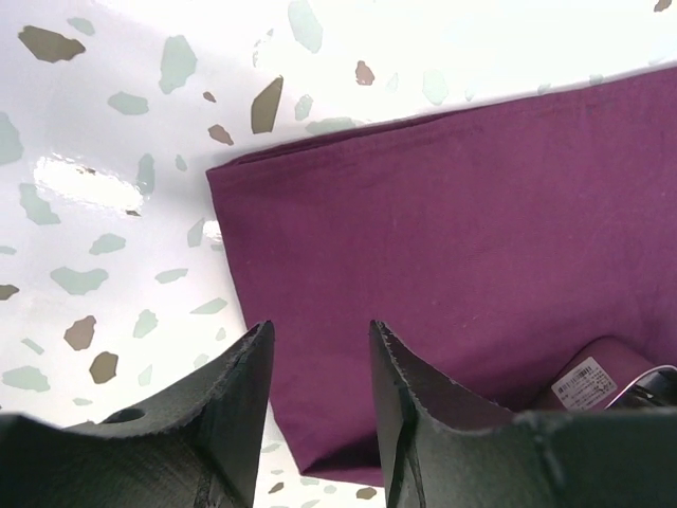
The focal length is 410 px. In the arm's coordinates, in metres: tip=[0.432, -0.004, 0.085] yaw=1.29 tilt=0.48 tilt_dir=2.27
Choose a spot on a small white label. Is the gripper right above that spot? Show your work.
Small white label: at (586, 385)
Where the gripper would land: (290, 251)
Error right in the image ≈ 0.211 m
Error up in the image ≈ -0.126 m
Image right, in the arm's axes = (cos(yaw), sin(yaw)) = (cos(1.29), sin(1.29)) = (0.277, 0.961)
Image up, in the arm's axes = (-sin(yaw), cos(yaw)) = (-0.961, 0.277)
Move = error right × image right + error up × image up = 0.211 × (0.277, 0.961) + (-0.126) × (-0.961, 0.277) = (0.180, 0.168) m
New position = tip + move = (0.432, -0.004) + (0.180, 0.168) = (0.612, 0.164) m
Length of the move = √(0.180² + 0.168²) = 0.246 m
Lined up (within 0.02 m)? 0.246 ≥ 0.02, so no
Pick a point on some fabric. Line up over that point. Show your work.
Fabric: at (504, 232)
Where the gripper would land: (290, 251)
Error right in the image ≈ 0.125 m
Error up in the image ≈ -0.003 m
Image right, in the arm's axes = (cos(yaw), sin(yaw)) = (cos(1.29), sin(1.29)) = (0.277, 0.961)
Image up, in the arm's axes = (-sin(yaw), cos(yaw)) = (-0.961, 0.277)
Move = error right × image right + error up × image up = 0.125 × (0.277, 0.961) + (-0.003) × (-0.961, 0.277) = (0.038, 0.119) m
New position = tip + move = (0.432, -0.004) + (0.038, 0.119) = (0.470, 0.115) m
Length of the move = √(0.038² + 0.119²) = 0.125 m
Lined up already (within 0.02 m)? 0.125 ≥ 0.02, so no
